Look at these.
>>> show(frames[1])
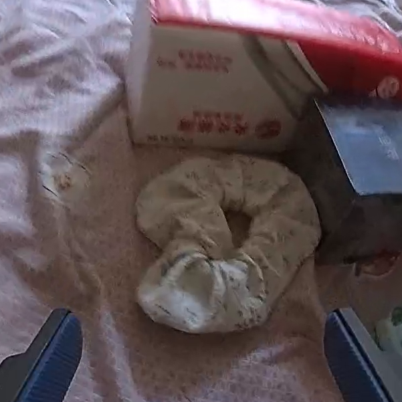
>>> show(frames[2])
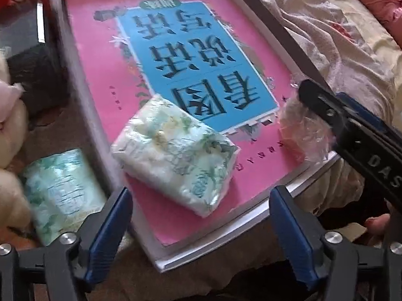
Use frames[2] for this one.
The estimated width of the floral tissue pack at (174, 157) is 7.9 centimetres.
